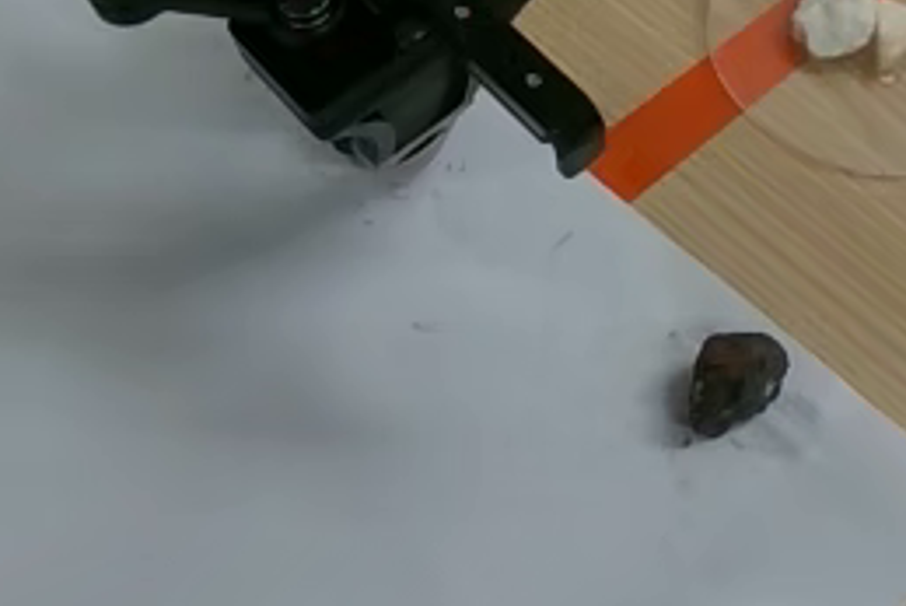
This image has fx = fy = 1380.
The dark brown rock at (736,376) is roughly 20 millimetres across.
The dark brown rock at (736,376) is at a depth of 303 millimetres.
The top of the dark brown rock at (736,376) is 20 millimetres above the tabletop.
